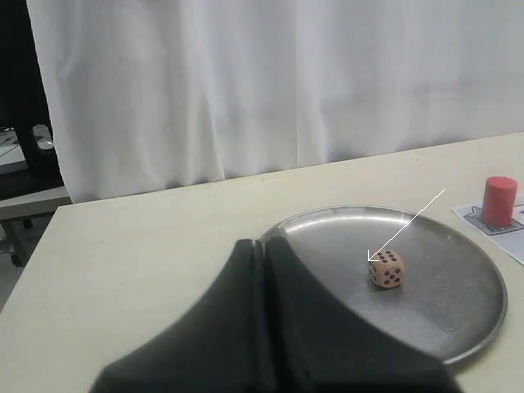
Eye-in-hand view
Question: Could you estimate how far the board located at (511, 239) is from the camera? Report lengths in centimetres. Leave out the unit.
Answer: 48.0

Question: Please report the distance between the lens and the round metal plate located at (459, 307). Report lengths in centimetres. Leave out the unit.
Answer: 37.8

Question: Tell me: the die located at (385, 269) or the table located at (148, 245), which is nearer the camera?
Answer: die

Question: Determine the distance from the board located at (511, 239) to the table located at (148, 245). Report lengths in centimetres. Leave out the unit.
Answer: 44.6

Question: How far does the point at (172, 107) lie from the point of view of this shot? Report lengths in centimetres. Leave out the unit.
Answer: 62.8

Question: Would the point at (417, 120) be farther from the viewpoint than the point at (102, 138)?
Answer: yes

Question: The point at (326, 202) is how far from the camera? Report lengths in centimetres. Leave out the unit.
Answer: 59.9

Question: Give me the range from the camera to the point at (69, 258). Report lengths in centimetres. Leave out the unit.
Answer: 52.0

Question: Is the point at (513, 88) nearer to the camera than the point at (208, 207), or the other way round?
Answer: point at (208, 207)

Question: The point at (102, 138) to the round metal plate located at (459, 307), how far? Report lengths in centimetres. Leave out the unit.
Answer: 53.1

